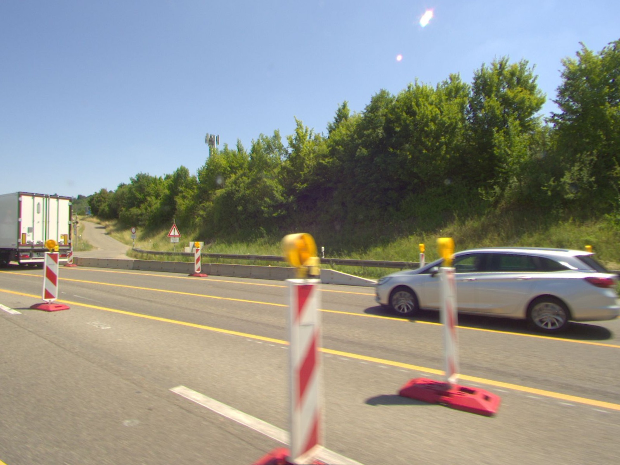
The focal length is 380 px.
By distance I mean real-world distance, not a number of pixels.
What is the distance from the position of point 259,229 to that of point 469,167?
1754 cm

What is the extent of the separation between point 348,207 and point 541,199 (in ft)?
39.8

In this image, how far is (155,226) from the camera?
223 feet

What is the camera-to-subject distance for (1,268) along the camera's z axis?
20.1 m

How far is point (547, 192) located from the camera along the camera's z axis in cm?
2017

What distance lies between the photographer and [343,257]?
2306 centimetres

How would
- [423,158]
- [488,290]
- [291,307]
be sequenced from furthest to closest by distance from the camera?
[423,158] > [291,307] > [488,290]

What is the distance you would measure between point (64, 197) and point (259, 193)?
1576 centimetres

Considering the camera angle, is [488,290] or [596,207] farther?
[596,207]

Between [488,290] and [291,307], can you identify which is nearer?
[488,290]

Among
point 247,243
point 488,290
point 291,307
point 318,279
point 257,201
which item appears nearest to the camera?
point 318,279

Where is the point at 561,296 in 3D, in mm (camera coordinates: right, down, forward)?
(4320, 1061, 6586)

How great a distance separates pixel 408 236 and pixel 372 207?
4257mm

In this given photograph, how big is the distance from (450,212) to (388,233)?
3.94 meters

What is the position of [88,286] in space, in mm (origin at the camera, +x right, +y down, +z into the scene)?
(-7526, 1759, 12757)

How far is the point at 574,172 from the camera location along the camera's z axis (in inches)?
730

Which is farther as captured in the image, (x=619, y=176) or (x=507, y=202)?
(x=507, y=202)

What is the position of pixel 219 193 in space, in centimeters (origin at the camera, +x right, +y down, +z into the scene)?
(-927, -377, 3871)

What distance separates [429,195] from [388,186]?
104 inches

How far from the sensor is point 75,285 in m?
12.9

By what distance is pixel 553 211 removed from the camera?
61.7ft

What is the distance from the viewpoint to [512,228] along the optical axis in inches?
781

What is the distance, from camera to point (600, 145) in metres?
19.7
